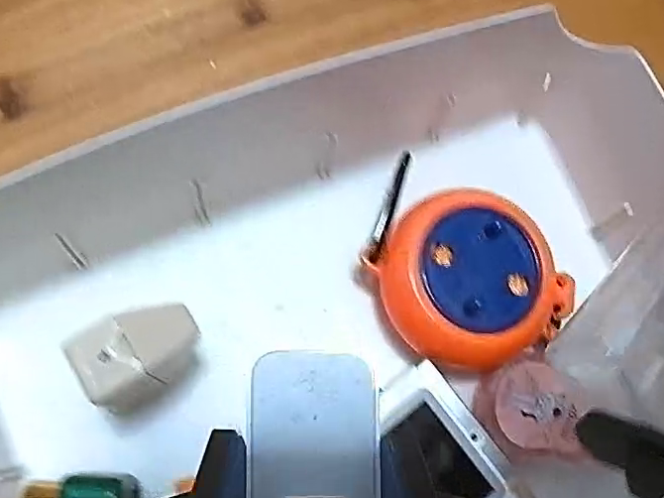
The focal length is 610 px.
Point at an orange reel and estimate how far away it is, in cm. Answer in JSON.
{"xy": [465, 281], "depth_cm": 23.8}
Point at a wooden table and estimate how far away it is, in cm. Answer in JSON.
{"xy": [9, 26], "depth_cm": 28.7}
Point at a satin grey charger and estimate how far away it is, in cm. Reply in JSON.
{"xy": [309, 453], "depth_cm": 12.2}
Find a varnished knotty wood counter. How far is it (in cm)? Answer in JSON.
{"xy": [108, 26], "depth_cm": 29.1}
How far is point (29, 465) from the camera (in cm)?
23.6
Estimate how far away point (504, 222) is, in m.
0.245
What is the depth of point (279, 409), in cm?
12.3
